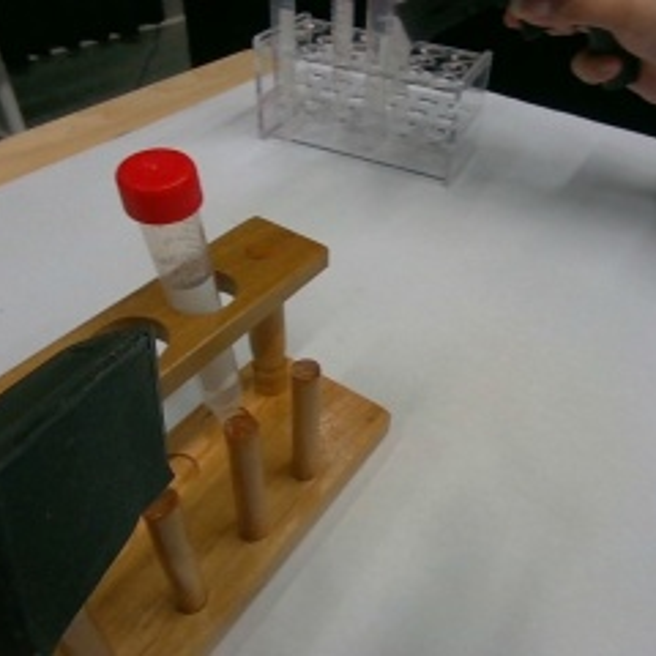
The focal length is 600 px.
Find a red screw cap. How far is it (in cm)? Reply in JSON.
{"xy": [159, 184], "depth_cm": 15.1}
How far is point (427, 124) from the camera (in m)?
0.410
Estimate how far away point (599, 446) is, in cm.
26.5
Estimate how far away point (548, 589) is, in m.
0.215
